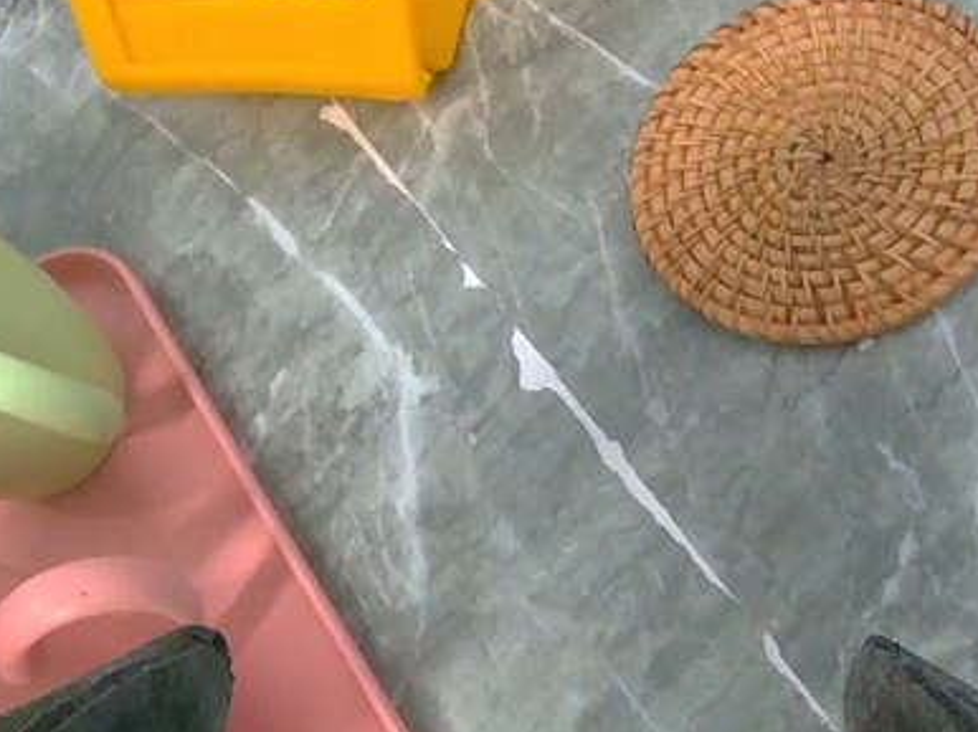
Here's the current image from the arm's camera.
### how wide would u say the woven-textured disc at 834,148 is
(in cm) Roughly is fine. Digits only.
11

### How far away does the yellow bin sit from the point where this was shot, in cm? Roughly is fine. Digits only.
33

